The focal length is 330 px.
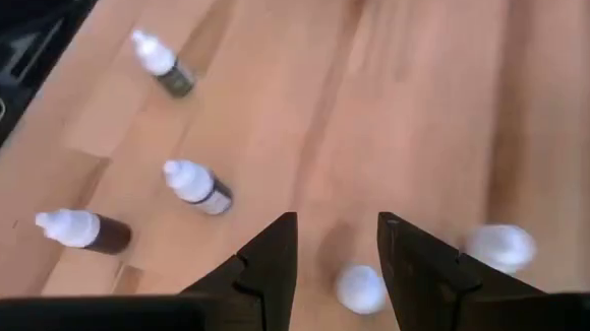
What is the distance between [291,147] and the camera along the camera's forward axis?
0.196 metres

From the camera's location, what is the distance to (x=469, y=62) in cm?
19.3

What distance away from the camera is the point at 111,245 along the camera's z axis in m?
0.182

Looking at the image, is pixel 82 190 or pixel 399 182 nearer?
pixel 399 182

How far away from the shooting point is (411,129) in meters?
0.184

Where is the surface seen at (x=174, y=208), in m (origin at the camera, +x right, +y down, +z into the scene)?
(-0.070, 0.025, 0.196)

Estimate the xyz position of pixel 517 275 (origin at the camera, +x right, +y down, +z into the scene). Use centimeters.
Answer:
(10.2, 5.1, 14.6)

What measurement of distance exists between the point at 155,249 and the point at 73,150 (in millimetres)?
100

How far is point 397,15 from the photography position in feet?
0.715

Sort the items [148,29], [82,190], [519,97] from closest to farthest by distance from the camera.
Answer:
[519,97]
[82,190]
[148,29]

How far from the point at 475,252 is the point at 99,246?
180mm

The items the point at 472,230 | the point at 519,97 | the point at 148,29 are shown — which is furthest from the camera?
the point at 148,29

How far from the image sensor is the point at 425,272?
69mm

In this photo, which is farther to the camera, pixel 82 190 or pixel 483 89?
pixel 82 190

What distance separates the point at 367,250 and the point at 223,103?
130mm

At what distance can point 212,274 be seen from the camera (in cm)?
6.7

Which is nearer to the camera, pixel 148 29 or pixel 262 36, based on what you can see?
pixel 262 36

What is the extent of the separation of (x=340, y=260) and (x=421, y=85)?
0.112 metres

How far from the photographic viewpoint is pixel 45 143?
0.778 feet

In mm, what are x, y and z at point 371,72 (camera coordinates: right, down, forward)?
(48, -58, 205)

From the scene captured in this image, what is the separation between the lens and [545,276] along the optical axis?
0.143 metres

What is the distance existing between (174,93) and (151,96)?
0.84 inches

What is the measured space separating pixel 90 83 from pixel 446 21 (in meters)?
0.255
